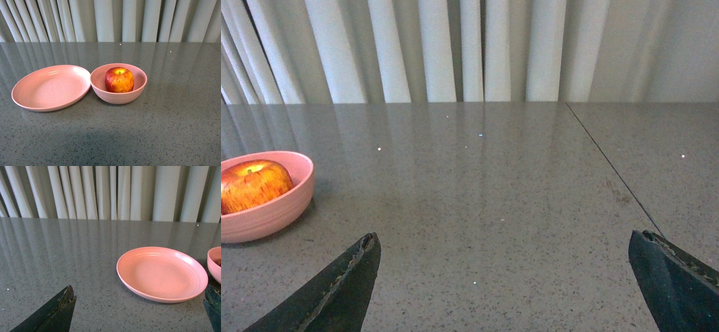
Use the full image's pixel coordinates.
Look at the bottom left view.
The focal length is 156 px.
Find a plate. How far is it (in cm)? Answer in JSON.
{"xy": [161, 273], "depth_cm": 36.4}
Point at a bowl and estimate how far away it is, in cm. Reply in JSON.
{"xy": [220, 273], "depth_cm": 29.9}
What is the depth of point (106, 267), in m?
0.391
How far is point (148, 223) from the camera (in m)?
0.708
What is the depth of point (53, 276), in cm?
35.8
